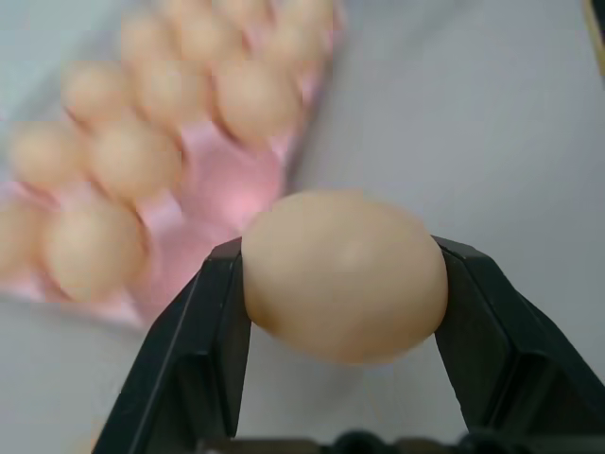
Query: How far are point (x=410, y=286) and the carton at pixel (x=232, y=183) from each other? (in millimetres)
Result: I'd say 124 millimetres.
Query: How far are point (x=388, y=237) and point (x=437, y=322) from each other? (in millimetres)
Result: I'd say 22 millimetres.
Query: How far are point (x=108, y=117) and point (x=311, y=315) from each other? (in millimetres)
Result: I'd say 170 millimetres.
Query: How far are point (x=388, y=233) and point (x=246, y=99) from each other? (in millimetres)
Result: I'd say 118 millimetres.
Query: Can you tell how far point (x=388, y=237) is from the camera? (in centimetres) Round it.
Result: Its depth is about 8 centimetres.
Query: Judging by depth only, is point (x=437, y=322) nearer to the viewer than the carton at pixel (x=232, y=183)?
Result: Yes.
